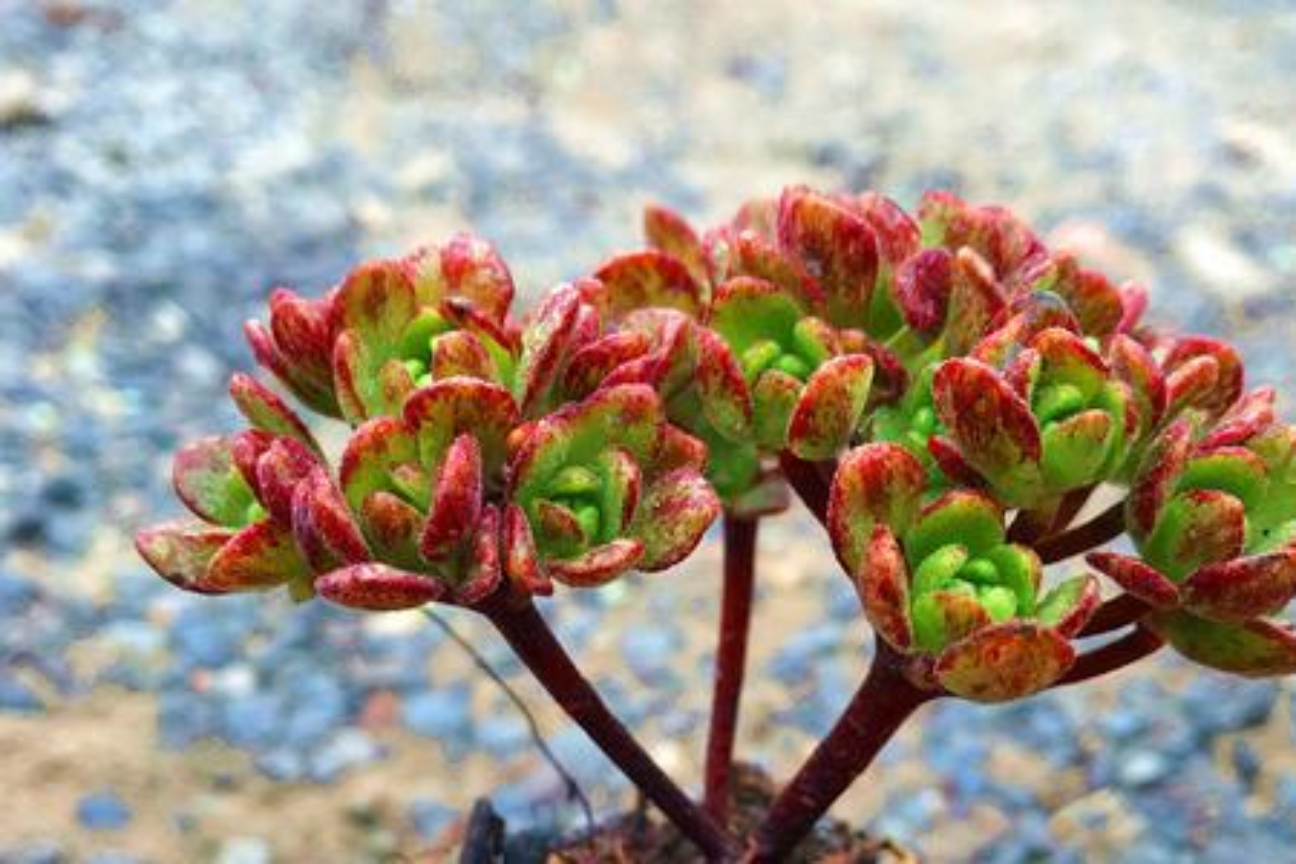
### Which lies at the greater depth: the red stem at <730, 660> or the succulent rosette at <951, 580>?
red stem

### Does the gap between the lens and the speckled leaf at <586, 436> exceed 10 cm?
Yes.

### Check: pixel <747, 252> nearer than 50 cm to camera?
Yes.

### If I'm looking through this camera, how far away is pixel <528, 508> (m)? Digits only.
0.225

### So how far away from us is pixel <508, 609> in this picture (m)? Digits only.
0.230

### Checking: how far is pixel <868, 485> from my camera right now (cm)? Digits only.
22.1

